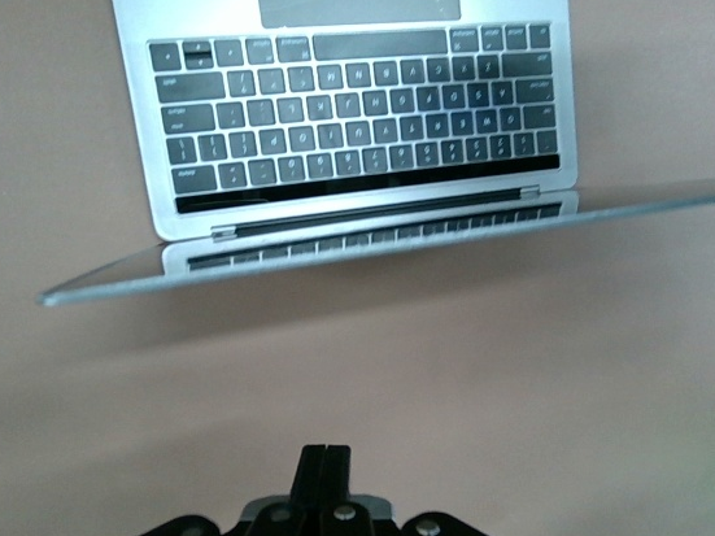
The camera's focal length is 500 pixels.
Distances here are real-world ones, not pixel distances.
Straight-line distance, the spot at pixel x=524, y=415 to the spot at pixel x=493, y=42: 28.0 centimetres.
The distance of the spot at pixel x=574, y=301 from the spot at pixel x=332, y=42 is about 26.3 centimetres.
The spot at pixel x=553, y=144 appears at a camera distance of 36.9 centimetres.
